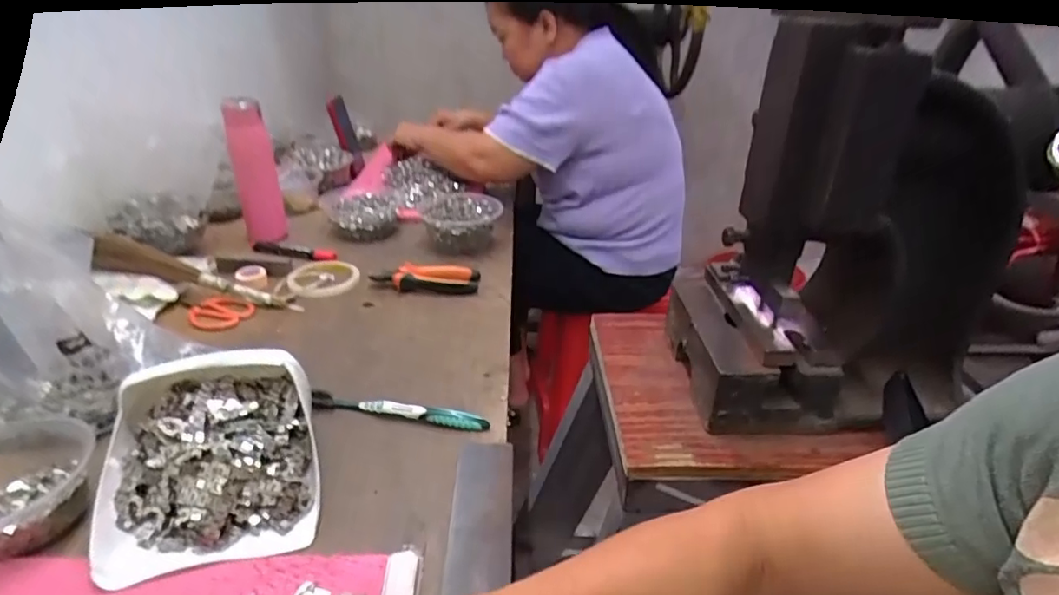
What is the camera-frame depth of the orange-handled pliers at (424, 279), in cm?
82.0
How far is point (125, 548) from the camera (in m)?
0.450
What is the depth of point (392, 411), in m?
0.563
